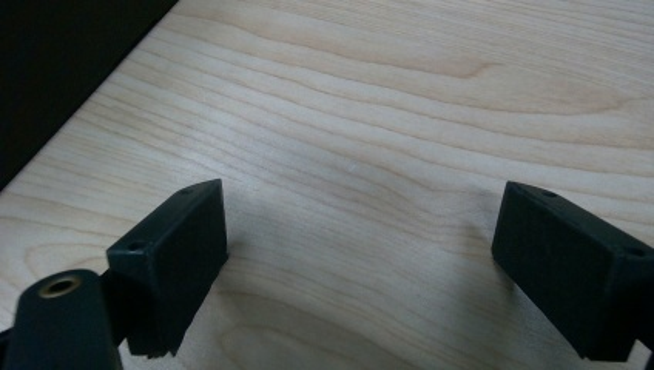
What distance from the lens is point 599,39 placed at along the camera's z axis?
0.141 metres

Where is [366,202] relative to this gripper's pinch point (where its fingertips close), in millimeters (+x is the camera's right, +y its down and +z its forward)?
(4, -1, -5)

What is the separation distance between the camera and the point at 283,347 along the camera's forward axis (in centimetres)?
8.9

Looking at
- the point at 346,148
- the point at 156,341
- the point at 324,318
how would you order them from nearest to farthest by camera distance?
the point at 156,341 → the point at 324,318 → the point at 346,148

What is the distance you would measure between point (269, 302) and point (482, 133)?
92 millimetres

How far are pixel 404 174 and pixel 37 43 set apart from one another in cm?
12.5

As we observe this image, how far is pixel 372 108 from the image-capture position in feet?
0.410

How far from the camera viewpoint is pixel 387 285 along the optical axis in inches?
3.77

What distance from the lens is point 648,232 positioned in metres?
0.102

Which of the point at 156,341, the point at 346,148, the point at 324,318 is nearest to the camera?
the point at 156,341

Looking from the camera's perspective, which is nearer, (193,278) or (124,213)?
(193,278)

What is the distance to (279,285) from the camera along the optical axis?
0.096 meters

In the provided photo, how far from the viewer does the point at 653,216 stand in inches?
4.12

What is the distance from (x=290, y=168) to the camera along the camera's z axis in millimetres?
113

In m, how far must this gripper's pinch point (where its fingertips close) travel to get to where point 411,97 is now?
0.048

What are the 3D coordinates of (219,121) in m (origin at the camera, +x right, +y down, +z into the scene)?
(-0.039, -0.023, 0.123)

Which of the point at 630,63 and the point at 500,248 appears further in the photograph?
the point at 630,63

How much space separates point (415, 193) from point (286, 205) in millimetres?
42

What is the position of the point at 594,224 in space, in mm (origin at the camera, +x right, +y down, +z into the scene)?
(52, 8, 65)

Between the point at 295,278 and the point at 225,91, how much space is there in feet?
0.252

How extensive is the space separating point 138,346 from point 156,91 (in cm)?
9.9

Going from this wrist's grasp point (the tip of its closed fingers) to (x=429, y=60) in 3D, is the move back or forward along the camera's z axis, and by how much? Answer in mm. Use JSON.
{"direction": "forward", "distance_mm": 24}

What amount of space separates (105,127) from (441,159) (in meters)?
0.121

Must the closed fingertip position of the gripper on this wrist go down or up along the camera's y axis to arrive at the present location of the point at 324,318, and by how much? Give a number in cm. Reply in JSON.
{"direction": "down", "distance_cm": 3.0}

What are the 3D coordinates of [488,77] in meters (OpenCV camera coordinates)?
(0.064, -0.042, 0.132)

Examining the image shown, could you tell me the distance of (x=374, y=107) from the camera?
0.411ft

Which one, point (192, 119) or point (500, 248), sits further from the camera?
point (192, 119)
